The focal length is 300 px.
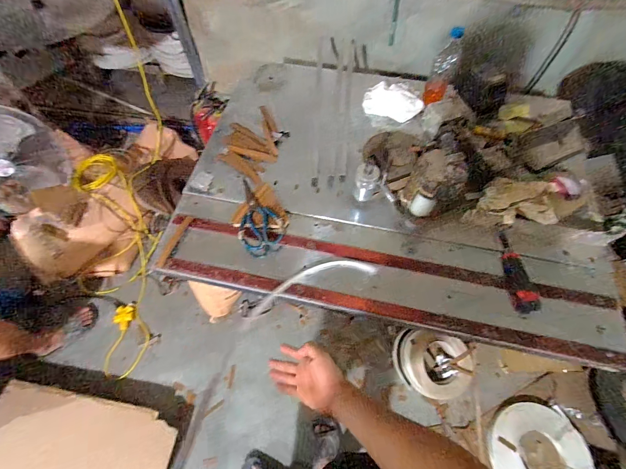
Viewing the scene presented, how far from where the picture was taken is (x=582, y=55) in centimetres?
102.9

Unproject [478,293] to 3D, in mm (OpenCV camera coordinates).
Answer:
(390, 138, 713)

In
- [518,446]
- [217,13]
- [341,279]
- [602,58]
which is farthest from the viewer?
[217,13]

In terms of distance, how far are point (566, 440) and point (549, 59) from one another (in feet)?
5.040

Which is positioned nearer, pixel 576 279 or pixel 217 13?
pixel 576 279

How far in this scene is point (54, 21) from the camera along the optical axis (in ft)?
5.432

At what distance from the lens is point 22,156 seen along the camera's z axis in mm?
1480

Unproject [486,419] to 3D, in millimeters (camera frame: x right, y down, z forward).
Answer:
(719, 768, 1258)

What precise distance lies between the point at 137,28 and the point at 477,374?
2.803 metres

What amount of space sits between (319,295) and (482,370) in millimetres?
1152

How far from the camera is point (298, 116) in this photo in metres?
0.958

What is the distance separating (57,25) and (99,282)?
4.730 feet

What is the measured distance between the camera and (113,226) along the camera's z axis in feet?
5.070

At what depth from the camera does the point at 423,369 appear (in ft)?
4.376

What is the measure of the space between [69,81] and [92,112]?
0.201 meters

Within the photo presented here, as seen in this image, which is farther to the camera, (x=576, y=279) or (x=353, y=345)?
(x=353, y=345)

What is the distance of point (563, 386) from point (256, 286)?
1.392 m

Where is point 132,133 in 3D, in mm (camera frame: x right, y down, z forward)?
(-1162, -654, 1958)

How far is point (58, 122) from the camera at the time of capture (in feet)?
5.834

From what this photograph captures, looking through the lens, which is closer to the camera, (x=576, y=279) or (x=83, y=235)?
(x=576, y=279)

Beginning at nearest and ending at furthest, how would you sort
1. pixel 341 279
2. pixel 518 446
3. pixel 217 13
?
pixel 341 279, pixel 518 446, pixel 217 13

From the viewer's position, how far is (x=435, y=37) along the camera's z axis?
3.935 feet

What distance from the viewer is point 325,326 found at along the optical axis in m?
1.494
